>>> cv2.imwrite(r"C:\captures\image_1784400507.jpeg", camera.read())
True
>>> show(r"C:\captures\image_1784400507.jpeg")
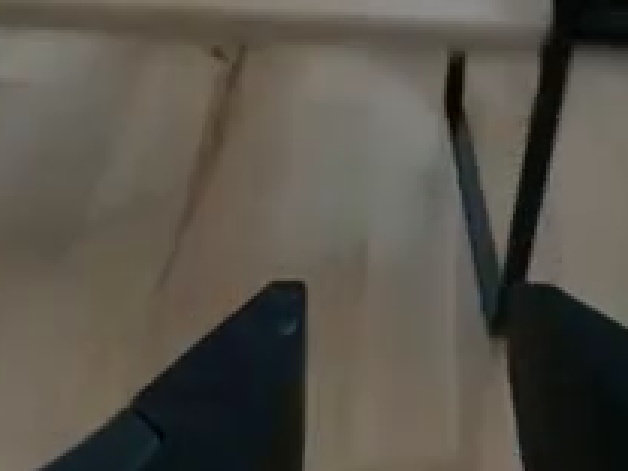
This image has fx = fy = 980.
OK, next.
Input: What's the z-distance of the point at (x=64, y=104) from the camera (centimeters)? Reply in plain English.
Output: The point at (x=64, y=104) is at a depth of 55.2 centimetres.
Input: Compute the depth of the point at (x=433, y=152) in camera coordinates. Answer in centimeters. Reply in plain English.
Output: From where the picture was taken, the point at (x=433, y=152) is about 53.4 centimetres away.
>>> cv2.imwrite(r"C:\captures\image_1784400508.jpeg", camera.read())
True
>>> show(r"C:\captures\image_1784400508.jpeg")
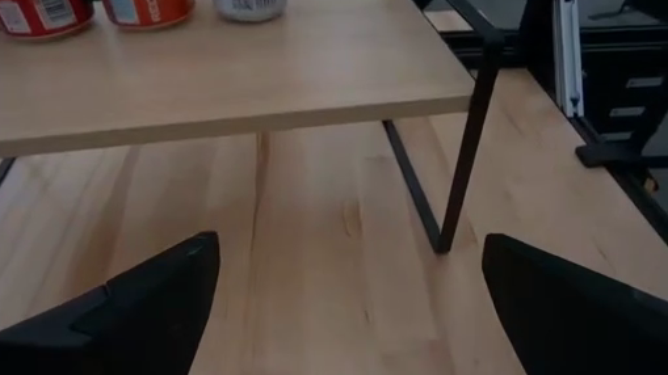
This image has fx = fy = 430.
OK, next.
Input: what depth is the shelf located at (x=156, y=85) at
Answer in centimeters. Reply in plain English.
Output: The photo places the shelf located at (x=156, y=85) at a depth of 25.3 centimetres.
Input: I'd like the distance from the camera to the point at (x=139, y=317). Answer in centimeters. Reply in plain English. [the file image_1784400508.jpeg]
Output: The photo places the point at (x=139, y=317) at a depth of 6.6 centimetres.
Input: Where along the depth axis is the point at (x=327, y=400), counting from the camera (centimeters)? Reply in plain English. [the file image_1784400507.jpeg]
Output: The point at (x=327, y=400) is at a depth of 39.3 centimetres.
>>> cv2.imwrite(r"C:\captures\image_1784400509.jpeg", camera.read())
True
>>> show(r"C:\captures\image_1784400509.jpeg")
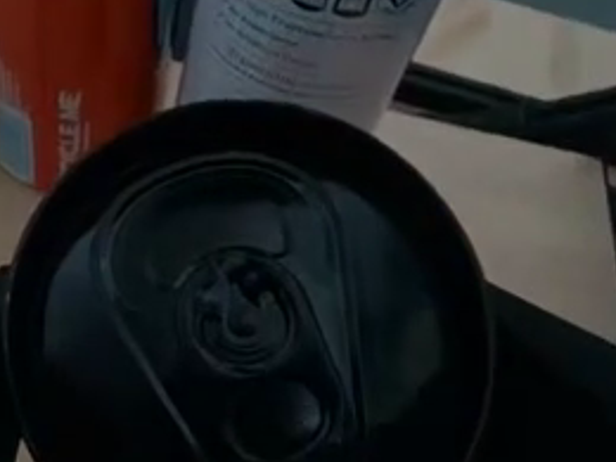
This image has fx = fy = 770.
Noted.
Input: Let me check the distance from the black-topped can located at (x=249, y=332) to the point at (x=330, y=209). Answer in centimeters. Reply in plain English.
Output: The estimated distance from the point at (x=330, y=209) to the black-topped can located at (x=249, y=332) is 1.8 centimetres.
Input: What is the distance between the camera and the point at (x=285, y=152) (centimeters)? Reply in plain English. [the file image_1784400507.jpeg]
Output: The point at (x=285, y=152) has a depth from the camera of 52.6 centimetres.
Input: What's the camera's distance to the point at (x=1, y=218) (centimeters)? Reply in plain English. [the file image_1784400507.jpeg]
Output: The scene depth at the point at (x=1, y=218) is 47.1 centimetres.
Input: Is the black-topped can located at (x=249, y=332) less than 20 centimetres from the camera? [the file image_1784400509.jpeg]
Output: yes
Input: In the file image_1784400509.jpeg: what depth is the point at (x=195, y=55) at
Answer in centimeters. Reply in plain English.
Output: The range from the camera to the point at (x=195, y=55) is 19.1 centimetres.
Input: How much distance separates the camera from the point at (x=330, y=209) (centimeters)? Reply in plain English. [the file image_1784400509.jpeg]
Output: The z-distance from the camera to the point at (x=330, y=209) is 9.5 centimetres.
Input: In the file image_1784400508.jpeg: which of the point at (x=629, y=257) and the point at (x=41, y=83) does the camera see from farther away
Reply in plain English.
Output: Out of the point at (x=629, y=257) and the point at (x=41, y=83), the one further from the camera is the point at (x=629, y=257).
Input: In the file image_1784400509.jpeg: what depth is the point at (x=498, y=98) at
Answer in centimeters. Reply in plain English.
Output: Seen from the camera, the point at (x=498, y=98) lies at a depth of 52.6 centimetres.
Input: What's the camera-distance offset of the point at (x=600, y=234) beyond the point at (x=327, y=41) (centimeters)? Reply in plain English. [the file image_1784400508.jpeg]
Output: The range offset of the point at (x=600, y=234) beyond the point at (x=327, y=41) is 6.4 centimetres.
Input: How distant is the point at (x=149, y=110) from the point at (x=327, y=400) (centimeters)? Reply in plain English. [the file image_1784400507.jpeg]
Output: The estimated distance from the point at (x=149, y=110) to the point at (x=327, y=400) is 23.3 centimetres.
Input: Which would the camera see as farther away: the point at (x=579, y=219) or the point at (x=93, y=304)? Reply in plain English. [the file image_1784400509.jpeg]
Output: Comparing how far the point at (x=579, y=219) and the point at (x=93, y=304) are from the camera, the farther is the point at (x=579, y=219).
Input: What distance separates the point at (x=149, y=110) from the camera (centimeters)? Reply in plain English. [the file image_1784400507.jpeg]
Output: The range from the camera to the point at (x=149, y=110) is 55.4 centimetres.
